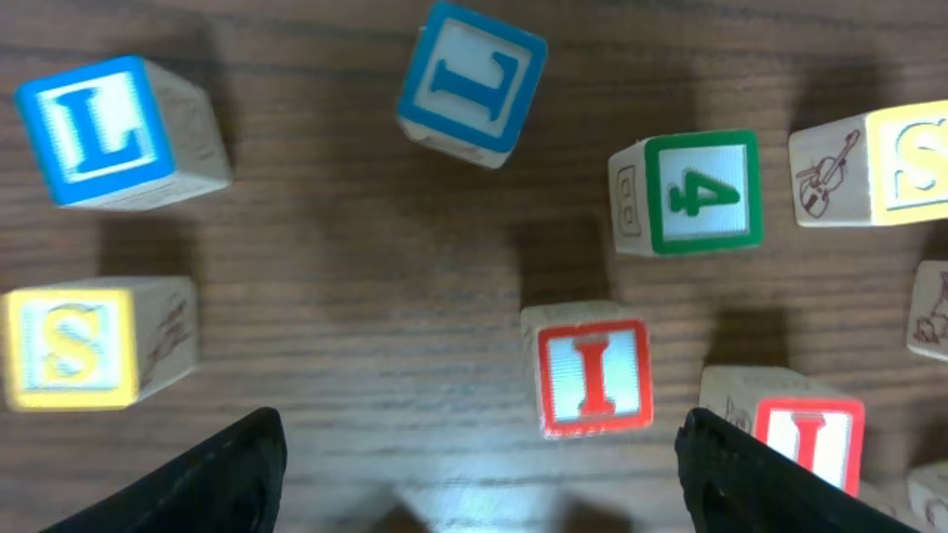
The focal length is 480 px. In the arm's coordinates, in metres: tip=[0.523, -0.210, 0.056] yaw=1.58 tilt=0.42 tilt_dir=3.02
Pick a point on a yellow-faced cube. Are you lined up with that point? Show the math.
Yellow-faced cube: pixel (870, 157)
Going straight down, the gripper lands at: (463, 365)
Offset right in the picture ~ 0.103 m
Offset up in the picture ~ 0.062 m
Picture right, in the arm's axes = (cos(yaw), sin(yaw)) = (cos(1.58), sin(1.58)) = (-0.009, 1.000)
Picture up, in the arm's axes = (-sin(yaw), cos(yaw)) = (-1.000, -0.009)
Move = offset right * picture right + offset up * picture up = 0.103 * (-0.009, 1.000) + 0.062 * (-1.000, -0.009) = (-0.063, 0.102) m
New position = tip + move = (0.523, -0.210) + (-0.063, 0.102) = (0.460, -0.108) m
Length of the move = sqrt((-0.063)**2 + 0.102**2) = 0.120 m
Lined up (within 0.02 m)? 0.120 >= 0.02, so no
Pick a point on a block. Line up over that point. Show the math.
Block: pixel (116, 117)
Going straight down, the gripper lands at: (463, 365)
Offset right in the picture ~ -0.085 m
Offset up in the picture ~ 0.068 m
Picture right, in the arm's axes = (cos(yaw), sin(yaw)) = (cos(1.58), sin(1.58)) = (-0.009, 1.000)
Picture up, in the arm's axes = (-sin(yaw), cos(yaw)) = (-1.000, -0.009)
Move = offset right * picture right + offset up * picture up = -0.085 * (-0.009, 1.000) + 0.068 * (-1.000, -0.009) = (-0.067, -0.086) m
New position = tip + move = (0.523, -0.210) + (-0.067, -0.086) = (0.456, -0.296) m
Length of the move = sqrt((-0.067)**2 + (-0.086)**2) = 0.109 m
Lined up before the move (within 0.02 m)? 0.109 >= 0.02, so no
